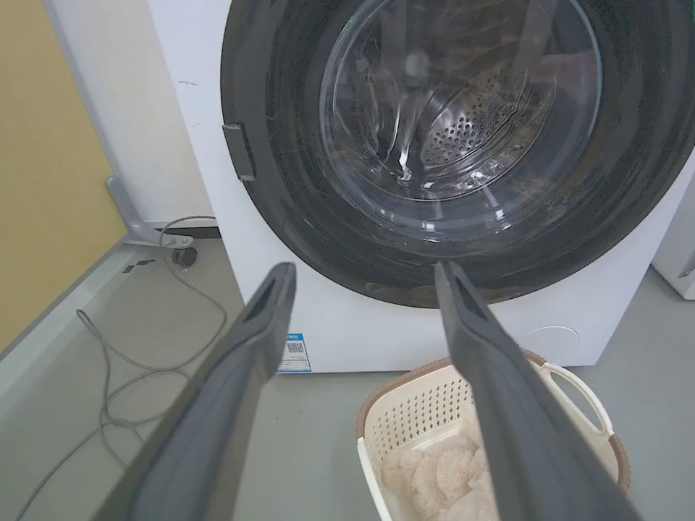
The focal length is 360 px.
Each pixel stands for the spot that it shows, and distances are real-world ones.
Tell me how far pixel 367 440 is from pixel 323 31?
1.557ft

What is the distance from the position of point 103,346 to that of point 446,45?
923 mm

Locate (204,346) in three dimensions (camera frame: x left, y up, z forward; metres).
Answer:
(0.315, -0.191, 0.802)

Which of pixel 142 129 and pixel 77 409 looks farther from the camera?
pixel 142 129

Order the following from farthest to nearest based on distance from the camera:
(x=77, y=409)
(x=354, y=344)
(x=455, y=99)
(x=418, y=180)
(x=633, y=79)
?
(x=77, y=409) → (x=354, y=344) → (x=418, y=180) → (x=455, y=99) → (x=633, y=79)

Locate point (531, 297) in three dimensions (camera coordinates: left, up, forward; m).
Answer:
(-0.281, -0.058, 0.521)

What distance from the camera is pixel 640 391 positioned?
1.950ft

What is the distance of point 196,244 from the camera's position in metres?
1.15

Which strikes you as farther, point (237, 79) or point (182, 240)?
point (182, 240)

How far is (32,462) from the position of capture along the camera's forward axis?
63.1cm

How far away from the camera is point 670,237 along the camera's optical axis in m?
0.76

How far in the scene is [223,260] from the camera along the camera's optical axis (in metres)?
1.06

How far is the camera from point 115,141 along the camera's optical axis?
98.6 cm

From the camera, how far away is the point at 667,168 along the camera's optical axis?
34.2 centimetres

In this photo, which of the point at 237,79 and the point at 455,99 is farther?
the point at 455,99

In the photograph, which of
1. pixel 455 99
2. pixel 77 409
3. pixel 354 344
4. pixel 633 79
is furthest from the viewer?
pixel 77 409

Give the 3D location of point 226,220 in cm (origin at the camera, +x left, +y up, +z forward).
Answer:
(15.9, 5.2, 47.3)

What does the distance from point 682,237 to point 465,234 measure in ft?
2.13

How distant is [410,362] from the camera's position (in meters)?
0.63

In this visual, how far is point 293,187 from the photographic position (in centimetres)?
41.5

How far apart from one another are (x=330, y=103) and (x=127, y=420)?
0.68m

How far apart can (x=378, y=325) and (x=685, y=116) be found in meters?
0.47

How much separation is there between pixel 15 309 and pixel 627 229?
111.4 cm
